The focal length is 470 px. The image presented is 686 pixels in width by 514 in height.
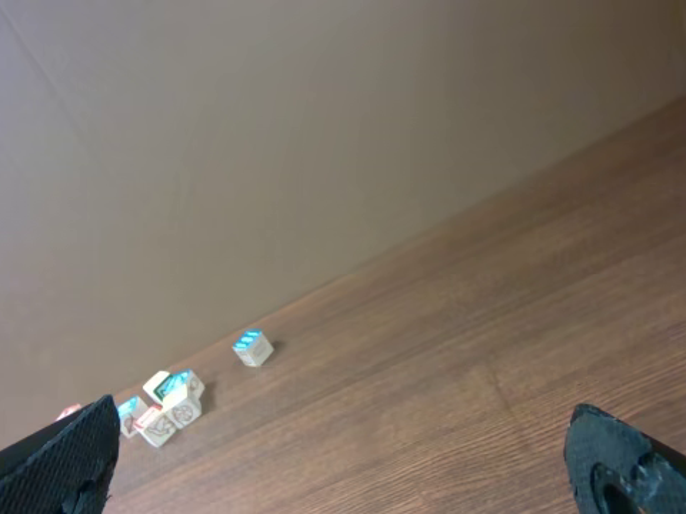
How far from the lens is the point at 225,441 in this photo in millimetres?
446

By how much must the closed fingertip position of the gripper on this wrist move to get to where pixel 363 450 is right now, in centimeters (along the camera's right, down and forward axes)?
(1.6, 11.2, 25.5)

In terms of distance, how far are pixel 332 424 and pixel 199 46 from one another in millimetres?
436

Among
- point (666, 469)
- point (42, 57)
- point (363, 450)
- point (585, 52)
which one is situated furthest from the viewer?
point (585, 52)

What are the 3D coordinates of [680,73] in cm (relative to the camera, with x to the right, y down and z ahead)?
(43.2, -23.4, 58.5)

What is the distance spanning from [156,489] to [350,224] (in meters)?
0.37

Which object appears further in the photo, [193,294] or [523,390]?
[193,294]

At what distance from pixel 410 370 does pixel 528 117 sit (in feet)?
1.25

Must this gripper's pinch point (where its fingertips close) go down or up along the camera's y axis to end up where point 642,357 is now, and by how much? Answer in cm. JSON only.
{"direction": "down", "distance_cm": 3.1}

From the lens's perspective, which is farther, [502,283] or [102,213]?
[102,213]

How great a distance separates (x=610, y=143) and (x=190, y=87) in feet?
1.71

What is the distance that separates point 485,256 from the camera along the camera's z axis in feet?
1.63

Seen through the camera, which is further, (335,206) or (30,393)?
(30,393)

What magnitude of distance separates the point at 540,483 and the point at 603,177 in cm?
37.9

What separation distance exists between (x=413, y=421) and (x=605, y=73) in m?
0.51

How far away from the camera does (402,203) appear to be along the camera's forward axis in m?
0.62

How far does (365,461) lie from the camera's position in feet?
1.11

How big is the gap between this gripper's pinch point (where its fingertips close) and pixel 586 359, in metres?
0.28

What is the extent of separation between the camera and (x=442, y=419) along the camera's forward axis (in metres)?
0.34

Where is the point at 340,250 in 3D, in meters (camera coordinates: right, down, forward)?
(-0.003, -0.009, 0.634)

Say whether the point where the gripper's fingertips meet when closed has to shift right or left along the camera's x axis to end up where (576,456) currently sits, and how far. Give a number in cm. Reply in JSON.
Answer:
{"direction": "right", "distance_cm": 4.6}

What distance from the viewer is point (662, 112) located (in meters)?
0.58

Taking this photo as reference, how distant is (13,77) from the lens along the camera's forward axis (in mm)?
522

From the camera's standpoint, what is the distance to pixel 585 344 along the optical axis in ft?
1.08

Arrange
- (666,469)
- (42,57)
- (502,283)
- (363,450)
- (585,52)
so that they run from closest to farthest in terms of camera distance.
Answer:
(666,469)
(363,450)
(502,283)
(42,57)
(585,52)

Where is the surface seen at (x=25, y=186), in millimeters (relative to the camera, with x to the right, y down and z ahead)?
(-392, -87, 567)

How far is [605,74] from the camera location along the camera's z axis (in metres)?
0.58
